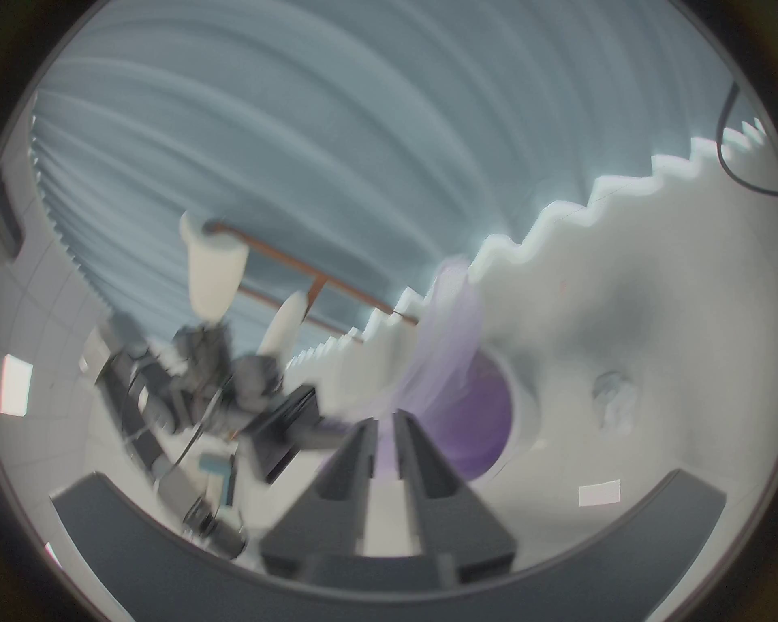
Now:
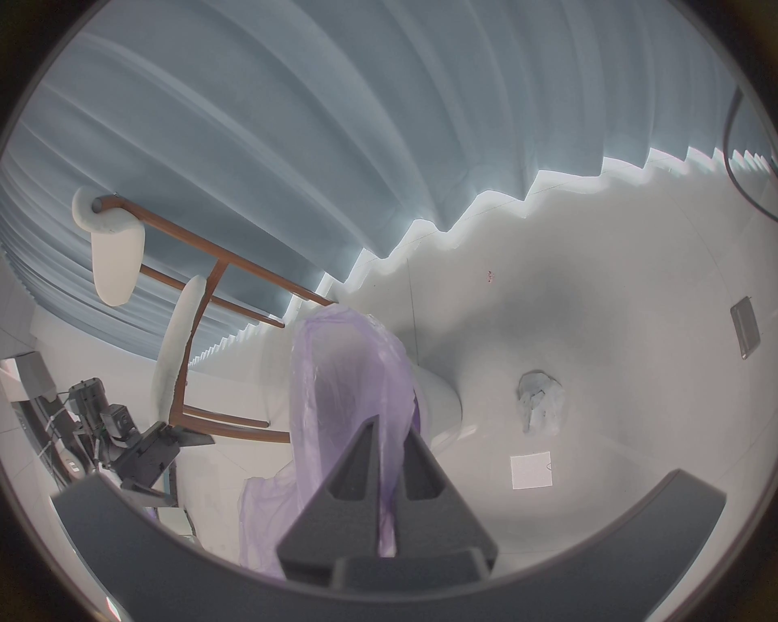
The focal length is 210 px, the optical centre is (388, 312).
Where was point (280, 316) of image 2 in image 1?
[360, 332]
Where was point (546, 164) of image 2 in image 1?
[603, 171]
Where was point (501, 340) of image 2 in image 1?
[578, 345]
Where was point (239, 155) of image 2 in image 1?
[331, 189]
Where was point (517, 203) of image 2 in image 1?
[582, 211]
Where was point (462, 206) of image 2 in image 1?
[531, 220]
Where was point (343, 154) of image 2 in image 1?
[421, 184]
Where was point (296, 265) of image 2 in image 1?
[379, 283]
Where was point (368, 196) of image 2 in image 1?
[445, 218]
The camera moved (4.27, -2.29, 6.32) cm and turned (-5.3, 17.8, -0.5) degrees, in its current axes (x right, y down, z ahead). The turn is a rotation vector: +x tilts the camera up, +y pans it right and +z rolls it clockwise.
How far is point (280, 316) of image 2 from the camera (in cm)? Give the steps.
Match in image 1: (360, 332)
Lens distortion: small
Corrected for the turn = (360, 332) rotated by (5.3, -17.8, 0.5) degrees = (288, 313)
Shift in x = 288 − 280 = 8 px, too small to triangulate
Depth ≈ 86.7 cm
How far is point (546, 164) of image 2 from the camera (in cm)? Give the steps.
Match in image 1: (603, 171)
Lens distortion: too large to triangulate
Depth ≈ 42.0 cm
